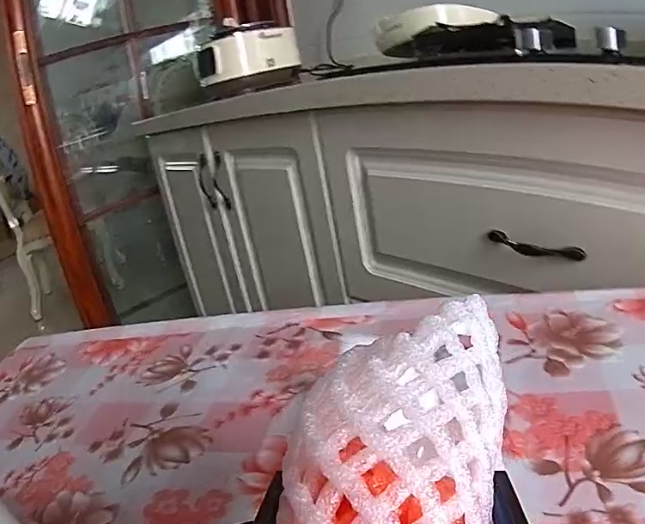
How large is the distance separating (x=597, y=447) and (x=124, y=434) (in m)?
0.331

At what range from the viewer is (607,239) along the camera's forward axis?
49.5cm

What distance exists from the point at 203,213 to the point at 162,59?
0.686m

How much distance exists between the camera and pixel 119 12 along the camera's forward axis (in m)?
1.441

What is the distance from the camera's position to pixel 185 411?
381 millimetres

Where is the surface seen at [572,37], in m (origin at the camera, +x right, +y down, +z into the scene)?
(0.411, -0.410, 0.791)

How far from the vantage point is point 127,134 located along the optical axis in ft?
5.130

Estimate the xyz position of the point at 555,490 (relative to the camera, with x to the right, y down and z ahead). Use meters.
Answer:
(0.122, 0.118, 0.240)

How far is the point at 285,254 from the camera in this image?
40.68 inches

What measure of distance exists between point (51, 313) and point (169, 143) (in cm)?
173.5

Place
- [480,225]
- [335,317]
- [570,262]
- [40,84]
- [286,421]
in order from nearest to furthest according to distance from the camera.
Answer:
1. [286,421]
2. [335,317]
3. [570,262]
4. [480,225]
5. [40,84]

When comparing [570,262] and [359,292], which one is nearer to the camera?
[570,262]

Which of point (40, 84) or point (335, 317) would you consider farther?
point (40, 84)

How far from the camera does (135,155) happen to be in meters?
1.601

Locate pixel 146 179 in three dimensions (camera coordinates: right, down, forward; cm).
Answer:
(-56.9, -27.8, 164.3)

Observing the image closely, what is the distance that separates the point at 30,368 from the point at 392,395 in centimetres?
55.0

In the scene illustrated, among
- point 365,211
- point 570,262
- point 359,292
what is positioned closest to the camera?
point 570,262

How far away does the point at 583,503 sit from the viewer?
0.226 meters

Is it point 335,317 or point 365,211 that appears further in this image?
point 365,211

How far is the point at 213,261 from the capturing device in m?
1.313

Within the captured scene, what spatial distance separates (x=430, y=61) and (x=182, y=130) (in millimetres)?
676

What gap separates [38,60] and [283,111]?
93.9 cm

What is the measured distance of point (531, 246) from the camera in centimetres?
56.6
